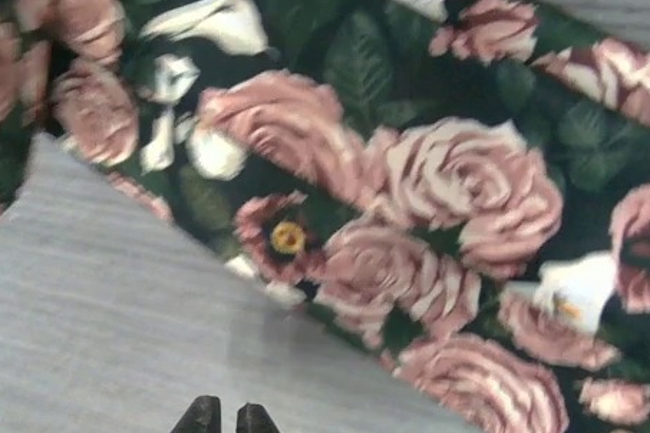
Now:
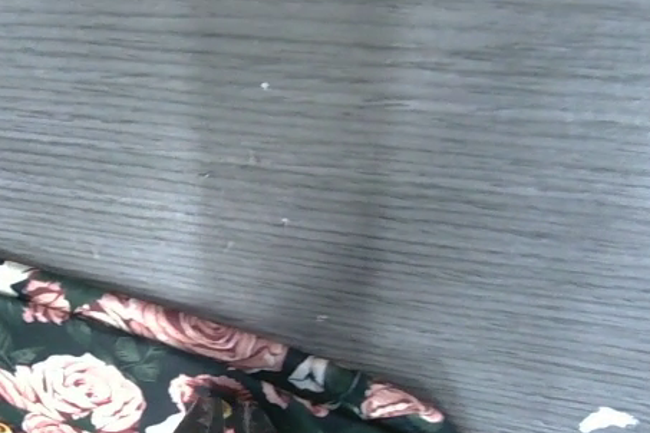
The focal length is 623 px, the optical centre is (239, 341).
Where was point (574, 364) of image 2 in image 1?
out of view
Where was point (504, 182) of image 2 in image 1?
out of view
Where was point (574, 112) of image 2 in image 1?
out of view
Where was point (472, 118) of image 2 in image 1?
out of view
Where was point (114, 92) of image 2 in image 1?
out of view
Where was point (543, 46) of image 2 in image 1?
out of view
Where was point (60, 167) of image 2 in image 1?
out of view
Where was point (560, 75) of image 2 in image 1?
out of view
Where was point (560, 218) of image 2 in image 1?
out of view
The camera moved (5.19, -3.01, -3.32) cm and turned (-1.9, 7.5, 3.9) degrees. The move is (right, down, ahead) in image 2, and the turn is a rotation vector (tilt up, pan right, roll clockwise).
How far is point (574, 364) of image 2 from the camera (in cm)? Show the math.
Same point in image 1: out of view, so can't triangulate
Depth ≈ 12.4 cm
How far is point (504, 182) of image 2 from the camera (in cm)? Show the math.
Same point in image 1: out of view, so can't triangulate
Depth ≈ 10.8 cm
